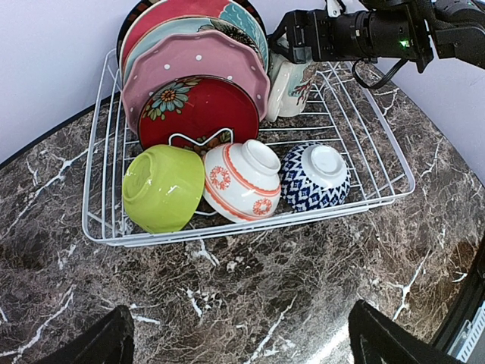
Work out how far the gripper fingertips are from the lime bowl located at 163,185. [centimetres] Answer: Approximately 18.6 centimeters.
